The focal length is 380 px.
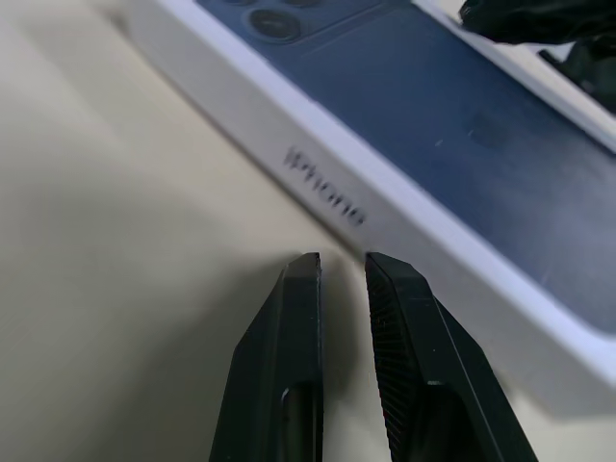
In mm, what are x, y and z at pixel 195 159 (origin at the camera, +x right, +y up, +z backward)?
(-33, 22, -112)

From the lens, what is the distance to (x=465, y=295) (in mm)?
88

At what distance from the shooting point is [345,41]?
0.12 m

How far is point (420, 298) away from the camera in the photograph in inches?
2.81

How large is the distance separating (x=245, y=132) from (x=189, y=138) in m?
0.02

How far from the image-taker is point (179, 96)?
0.396 ft

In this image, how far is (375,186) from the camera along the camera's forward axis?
0.09 meters

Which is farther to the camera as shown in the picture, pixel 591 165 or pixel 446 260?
pixel 591 165

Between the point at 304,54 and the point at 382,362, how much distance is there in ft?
0.28

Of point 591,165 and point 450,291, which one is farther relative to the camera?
point 591,165

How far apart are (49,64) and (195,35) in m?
0.05

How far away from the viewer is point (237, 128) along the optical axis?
109 millimetres

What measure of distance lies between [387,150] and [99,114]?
0.08 meters

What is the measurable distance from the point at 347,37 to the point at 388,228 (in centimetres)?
6.8

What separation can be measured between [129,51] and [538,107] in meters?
0.15

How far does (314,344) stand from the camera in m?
0.06

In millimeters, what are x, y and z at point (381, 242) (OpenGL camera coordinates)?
(19, -2, -97)

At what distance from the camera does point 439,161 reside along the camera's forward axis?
10.3 centimetres

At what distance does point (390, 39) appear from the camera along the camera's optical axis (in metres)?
0.13

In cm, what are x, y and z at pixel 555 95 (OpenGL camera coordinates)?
(10.3, 5.7, -15.6)

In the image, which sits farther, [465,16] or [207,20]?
[465,16]
